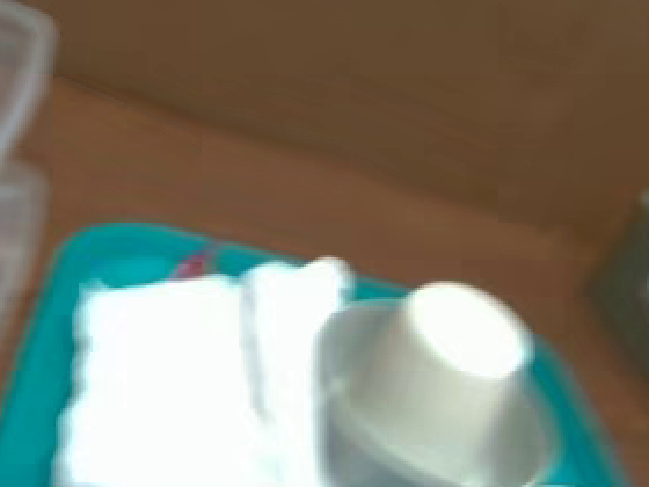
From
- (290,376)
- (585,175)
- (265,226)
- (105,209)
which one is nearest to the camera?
(290,376)

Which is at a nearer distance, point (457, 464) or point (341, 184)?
point (457, 464)

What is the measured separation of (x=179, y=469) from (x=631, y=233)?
423 mm

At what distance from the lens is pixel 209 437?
1.032 feet

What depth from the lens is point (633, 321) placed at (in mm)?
557

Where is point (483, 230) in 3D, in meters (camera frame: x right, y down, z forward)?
(0.137, -0.012, 0.647)

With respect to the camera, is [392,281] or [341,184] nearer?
[392,281]

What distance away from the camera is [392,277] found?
52.3cm

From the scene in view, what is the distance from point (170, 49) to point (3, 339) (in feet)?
1.00

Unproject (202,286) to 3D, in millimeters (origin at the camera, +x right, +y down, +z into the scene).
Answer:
(-59, 21, 375)

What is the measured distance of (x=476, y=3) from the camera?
582 mm

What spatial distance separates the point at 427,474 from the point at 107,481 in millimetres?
125

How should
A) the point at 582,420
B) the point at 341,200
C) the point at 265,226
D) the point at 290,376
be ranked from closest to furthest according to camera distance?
the point at 290,376
the point at 582,420
the point at 265,226
the point at 341,200

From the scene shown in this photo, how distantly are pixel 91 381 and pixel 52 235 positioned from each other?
130 millimetres

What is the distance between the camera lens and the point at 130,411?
310mm

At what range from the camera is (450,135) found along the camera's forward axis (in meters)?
0.65

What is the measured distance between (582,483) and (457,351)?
0.15 metres

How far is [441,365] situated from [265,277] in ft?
0.36

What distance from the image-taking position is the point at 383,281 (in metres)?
0.51

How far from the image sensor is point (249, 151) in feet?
1.96

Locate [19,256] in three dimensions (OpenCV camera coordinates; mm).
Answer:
(-154, 6, 387)

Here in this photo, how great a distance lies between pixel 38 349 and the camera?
339mm
